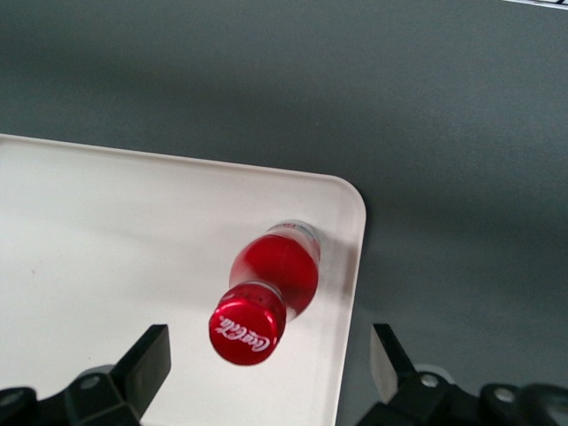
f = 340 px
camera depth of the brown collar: brown collar not visible
coke bottle position in the image: (271, 291)
spatial distance the spot at pixel (8, 108) to the spot at pixel (43, 178): 75 millimeters
